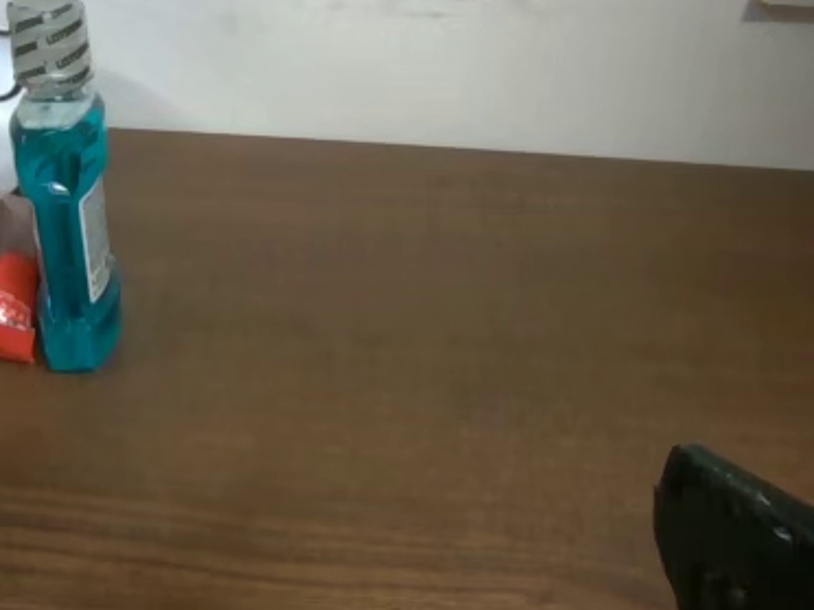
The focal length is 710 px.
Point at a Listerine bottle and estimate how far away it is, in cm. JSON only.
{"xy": [60, 119], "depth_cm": 30.1}
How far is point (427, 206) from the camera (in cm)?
53.6
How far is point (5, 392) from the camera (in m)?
0.344
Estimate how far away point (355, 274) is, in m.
0.449
